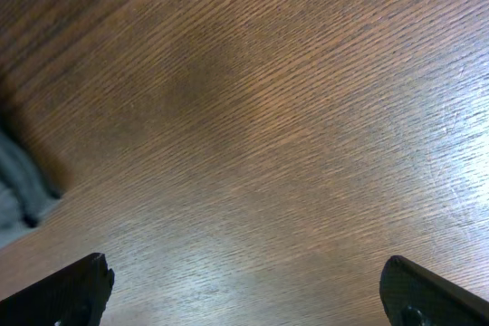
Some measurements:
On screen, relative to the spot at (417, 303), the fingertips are higher.
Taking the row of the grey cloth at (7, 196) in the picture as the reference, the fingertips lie below it.
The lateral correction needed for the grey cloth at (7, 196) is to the left.
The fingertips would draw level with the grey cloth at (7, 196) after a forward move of 0.110m.
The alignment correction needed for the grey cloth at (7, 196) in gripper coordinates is 0.175m left and 0.040m down.
